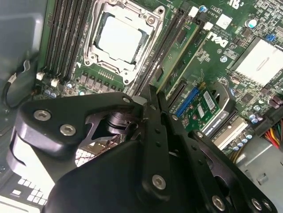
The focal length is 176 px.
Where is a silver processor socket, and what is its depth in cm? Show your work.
Pixel: (120, 37)
Edge pixels: (89, 32), (152, 47)
Apparent size = √((152 - 89)² + (47 - 32)²) = 65 px
Physical size ≈ 7.7 cm
Distance = focal length · physical size / apparent size = 176 · 7.7 / 65 = 20.8 cm
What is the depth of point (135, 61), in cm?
21.7
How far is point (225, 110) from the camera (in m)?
0.168
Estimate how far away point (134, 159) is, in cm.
7.9
